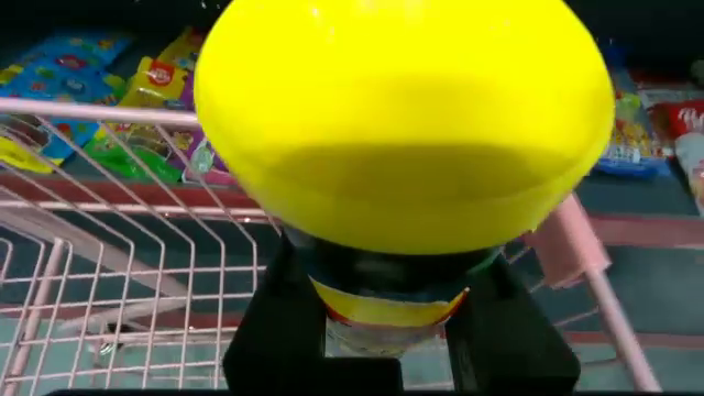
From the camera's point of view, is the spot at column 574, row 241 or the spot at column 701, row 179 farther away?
spot at column 701, row 179

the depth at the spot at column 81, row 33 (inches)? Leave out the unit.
19.6

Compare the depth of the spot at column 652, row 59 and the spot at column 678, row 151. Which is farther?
spot at column 652, row 59

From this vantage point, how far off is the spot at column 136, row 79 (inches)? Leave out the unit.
17.7

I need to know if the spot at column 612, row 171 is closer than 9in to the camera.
no

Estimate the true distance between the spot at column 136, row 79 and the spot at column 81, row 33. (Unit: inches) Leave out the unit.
5.6

